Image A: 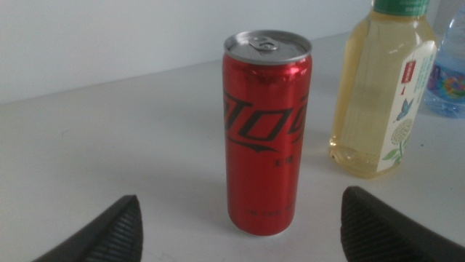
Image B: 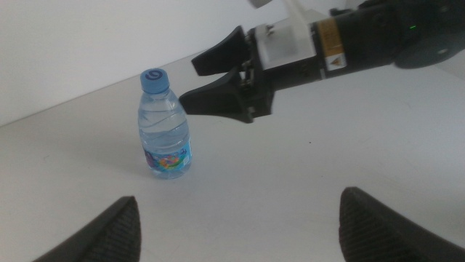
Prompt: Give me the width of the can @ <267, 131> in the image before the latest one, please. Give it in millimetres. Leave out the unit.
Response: 53

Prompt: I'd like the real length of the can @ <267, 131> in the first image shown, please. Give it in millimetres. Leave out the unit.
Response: 155

